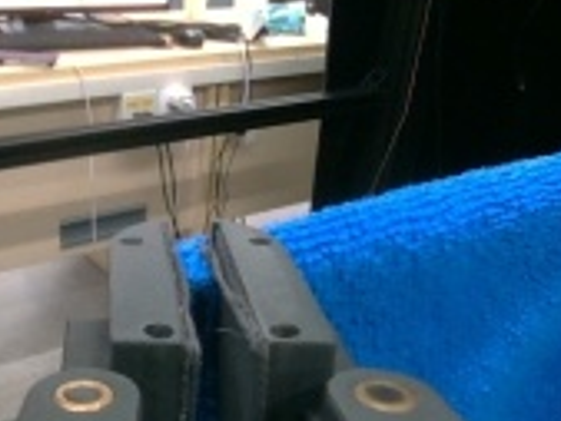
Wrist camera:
Operator: What depth would a depth sensor at the camera report for the cloth at <476, 326> in centimetres?
Robot: Roughly 15.6 centimetres.
Operator: Checking: how far is the spot at <257, 382> from my camera right now in centimetres?
Robot: It's 7.8 centimetres away.
Operator: Could you estimate how far the spot at <51, 134> is from the camera in centimetres?
Robot: Around 100.8 centimetres.
Operator: How long would a straight line from the spot at <257, 382> to the cloth at <476, 326> be in centimetres?
Robot: They're about 8.8 centimetres apart.
